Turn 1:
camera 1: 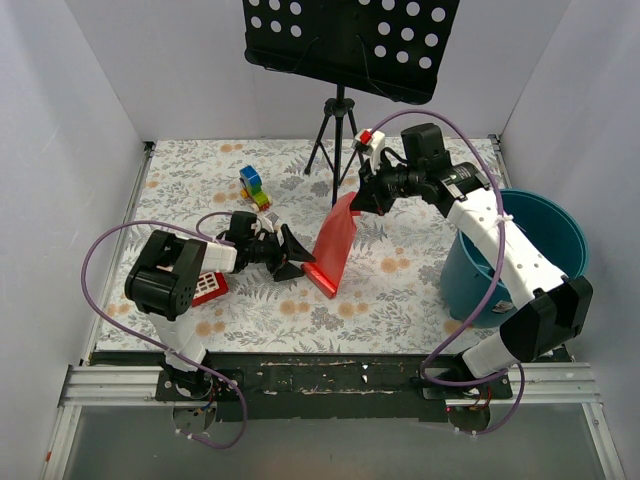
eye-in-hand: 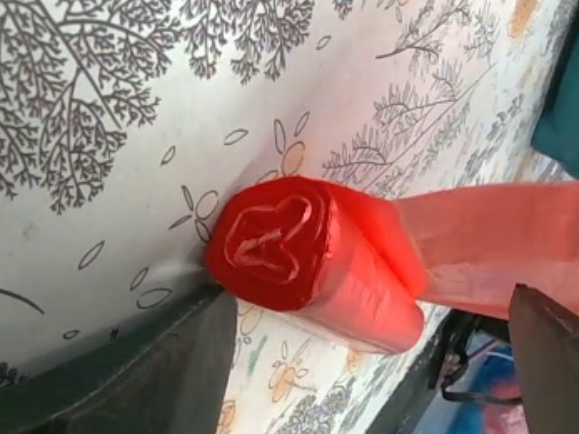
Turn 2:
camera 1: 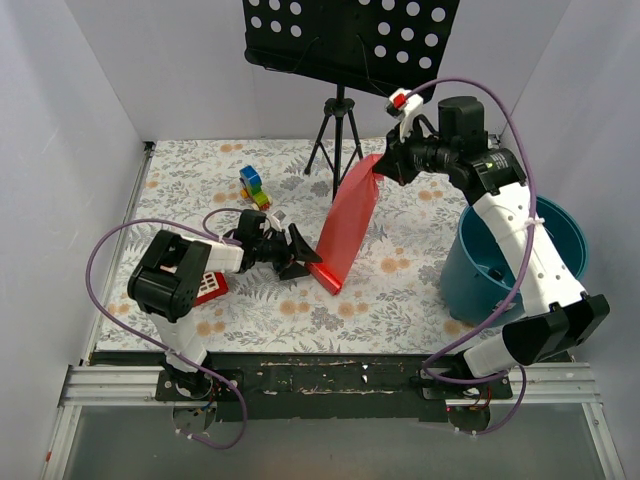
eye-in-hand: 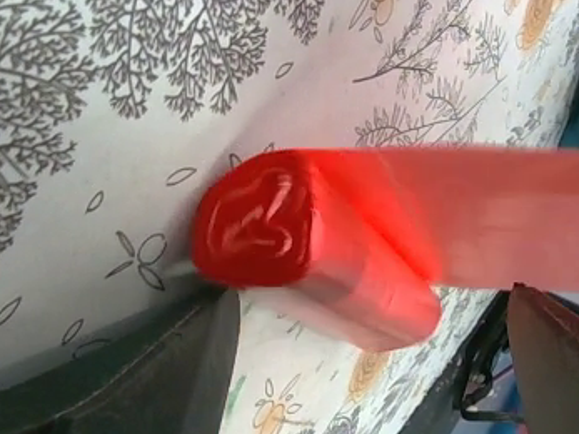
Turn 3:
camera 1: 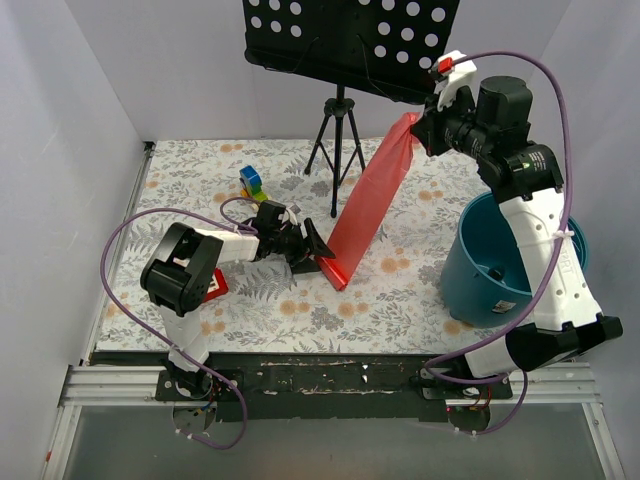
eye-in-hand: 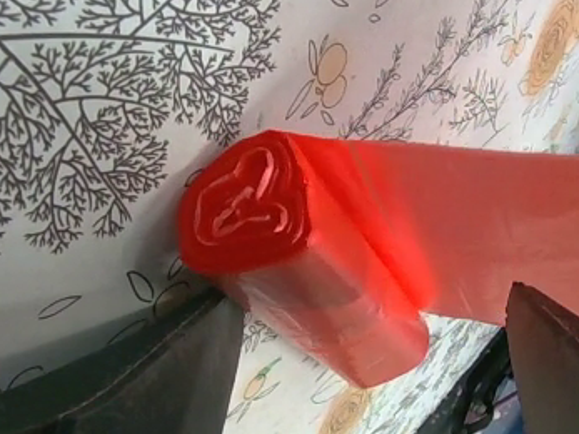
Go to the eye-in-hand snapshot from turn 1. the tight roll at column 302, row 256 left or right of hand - left
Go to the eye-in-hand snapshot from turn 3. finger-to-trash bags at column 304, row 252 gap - 3 cm
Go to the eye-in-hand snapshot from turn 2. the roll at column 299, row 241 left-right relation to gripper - left
